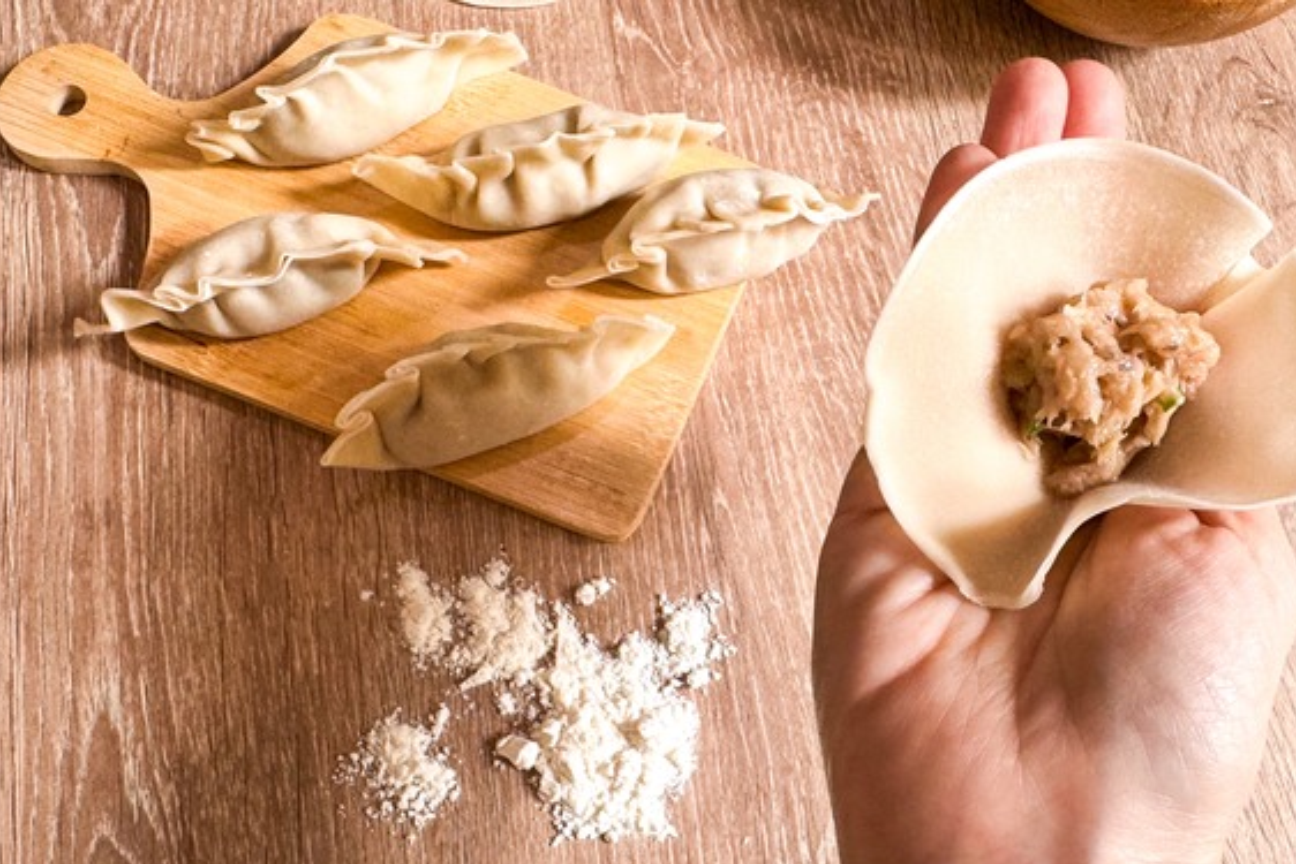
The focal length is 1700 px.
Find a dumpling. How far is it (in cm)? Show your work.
Pixel: (261, 277)
Endpoints: (77, 323), (455, 249)
Span in pixels = sqrt((455 - 77)**2 + (323 - 249)**2) = 385 px
Real span ~ 8.8 cm
Distance = focal length * real span / span in pixels = 1700 * 8.8 / 385 = 38.9 cm
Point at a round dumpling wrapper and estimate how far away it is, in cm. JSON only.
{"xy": [1050, 263], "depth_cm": 32.8}
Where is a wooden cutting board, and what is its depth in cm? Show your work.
Pixel: (397, 305)
Endpoints: (3, 84), (681, 429)
Span in pixels = sqrt((681 - 3)**2 + (429 - 84)**2) = 761 px
Real span ~ 18.1 cm
Distance = focal length * real span / span in pixels = 1700 * 18.1 / 761 = 40.4 cm
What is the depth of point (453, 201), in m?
0.402
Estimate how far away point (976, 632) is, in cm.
33.8
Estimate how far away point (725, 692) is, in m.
0.382
